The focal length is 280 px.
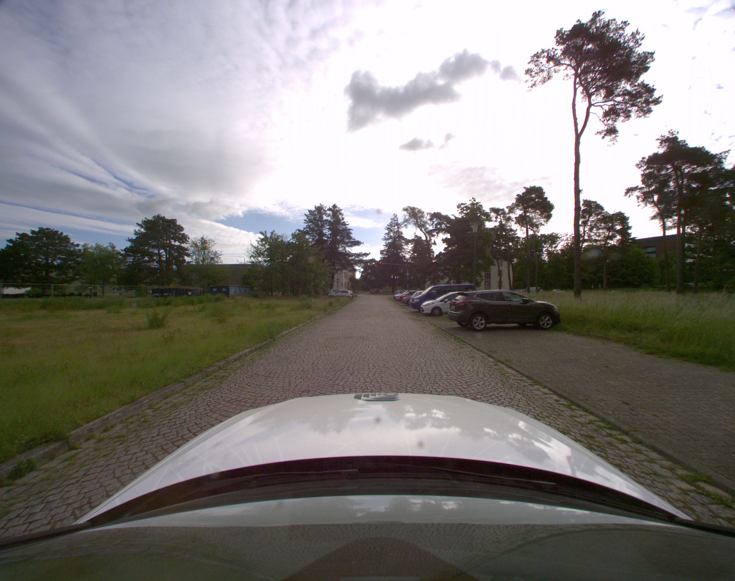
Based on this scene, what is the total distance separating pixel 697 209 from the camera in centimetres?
3276

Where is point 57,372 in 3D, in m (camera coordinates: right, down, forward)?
(-5.51, 1.44, 4.81)

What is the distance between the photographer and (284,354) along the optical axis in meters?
6.70

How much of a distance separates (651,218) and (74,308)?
65512 mm

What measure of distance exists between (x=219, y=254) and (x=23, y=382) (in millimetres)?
71161

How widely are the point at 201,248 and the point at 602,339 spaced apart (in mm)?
79161

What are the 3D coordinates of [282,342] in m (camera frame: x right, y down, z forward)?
(-2.80, 1.64, 8.56)

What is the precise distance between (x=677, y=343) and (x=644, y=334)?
3.05 feet

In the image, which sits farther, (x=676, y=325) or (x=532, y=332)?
(x=532, y=332)

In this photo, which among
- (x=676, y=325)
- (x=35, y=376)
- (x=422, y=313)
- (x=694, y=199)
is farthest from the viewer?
(x=694, y=199)

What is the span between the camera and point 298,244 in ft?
130

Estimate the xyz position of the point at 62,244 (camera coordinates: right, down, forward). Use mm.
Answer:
(-75001, -10663, 66435)

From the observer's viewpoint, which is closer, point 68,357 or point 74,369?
point 74,369

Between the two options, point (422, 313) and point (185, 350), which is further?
point (422, 313)

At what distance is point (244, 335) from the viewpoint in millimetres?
8539

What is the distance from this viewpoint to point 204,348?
6.68m

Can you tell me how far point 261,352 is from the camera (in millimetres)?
7164

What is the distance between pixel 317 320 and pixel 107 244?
7891cm

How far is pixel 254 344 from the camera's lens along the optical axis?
7.71m

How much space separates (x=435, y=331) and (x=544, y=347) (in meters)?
3.93

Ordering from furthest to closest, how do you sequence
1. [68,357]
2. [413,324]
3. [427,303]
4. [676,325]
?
[427,303] > [413,324] > [676,325] > [68,357]

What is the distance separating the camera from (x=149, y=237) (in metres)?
60.3

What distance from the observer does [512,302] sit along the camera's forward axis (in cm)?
1066
